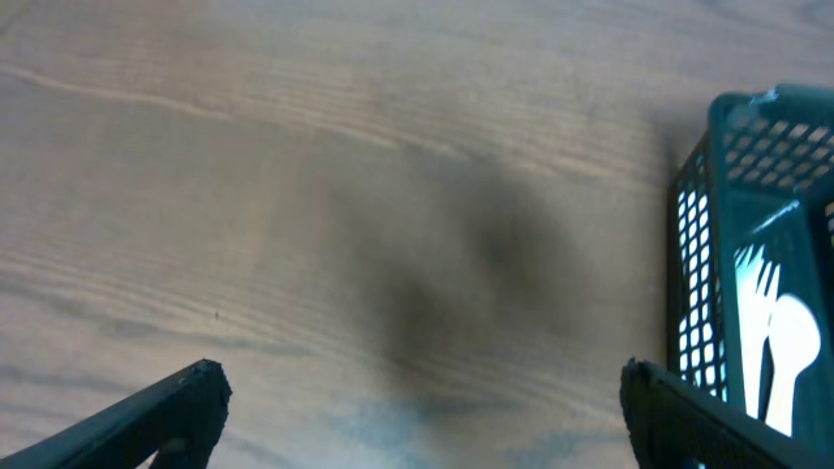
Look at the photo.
what's the forward distance to the spoon at (795,330) from the fingertips along the approach axis
In centimeters, please.
Answer: 15.7
How far ahead of the fingertips is the black basket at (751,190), measured along the gripper's pointing direction, in centimeters?
Answer: 23.7
Need the left-right offset of the black basket wrt the fingertips. In centimeters, please.
Answer: 25.7 right
Does the spoon at (795,330) sit on the left-hand side of the gripper in this picture?
Answer: No
